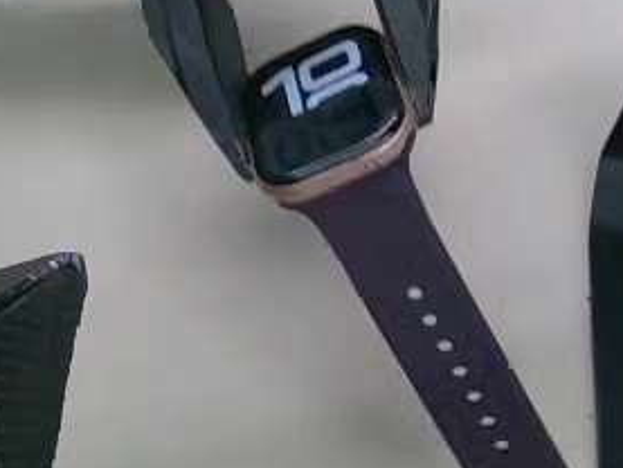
measured depth of the spot at pixel (286,73): 18.9 cm
Euclidean distance the spot at pixel (286,73) to the spot at pixel (354,129): 2.3 cm
less depth (the spot at pixel (563,196) vs the spot at pixel (378,43)): The spot at pixel (378,43)
camera depth of the spot at pixel (331,147): 17.7 cm
the spot at pixel (363,52) distance to camera: 18.5 cm
the spot at pixel (381,183) distance to camera: 17.6 cm
